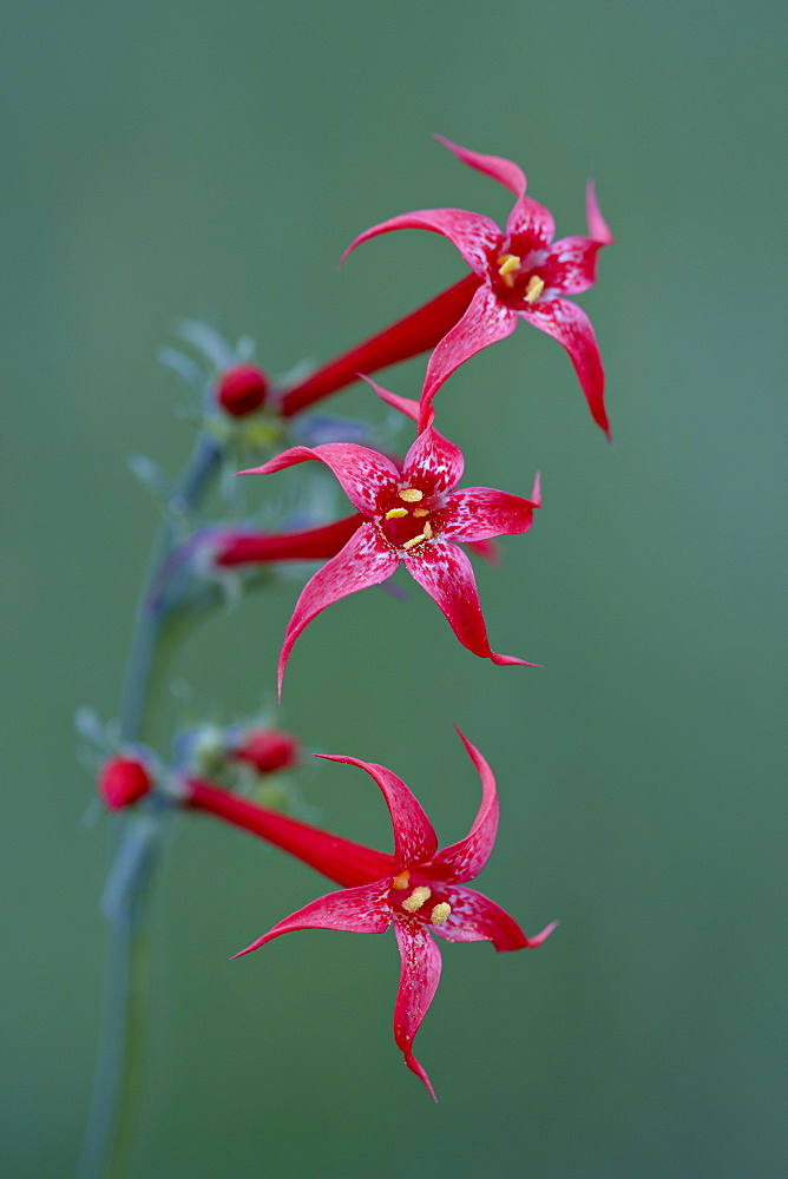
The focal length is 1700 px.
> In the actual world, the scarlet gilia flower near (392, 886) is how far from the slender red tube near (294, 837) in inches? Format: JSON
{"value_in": 0.7}
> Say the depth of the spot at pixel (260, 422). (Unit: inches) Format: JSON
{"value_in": 6.5}
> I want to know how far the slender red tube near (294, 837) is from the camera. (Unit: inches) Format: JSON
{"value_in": 5.8}
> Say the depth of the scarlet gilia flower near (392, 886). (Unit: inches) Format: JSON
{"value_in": 5.2}
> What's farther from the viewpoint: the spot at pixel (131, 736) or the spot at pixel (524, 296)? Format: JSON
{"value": "spot at pixel (131, 736)"}
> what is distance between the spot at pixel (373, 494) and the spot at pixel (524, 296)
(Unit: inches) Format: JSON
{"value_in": 0.9}
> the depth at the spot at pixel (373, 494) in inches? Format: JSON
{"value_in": 5.2}
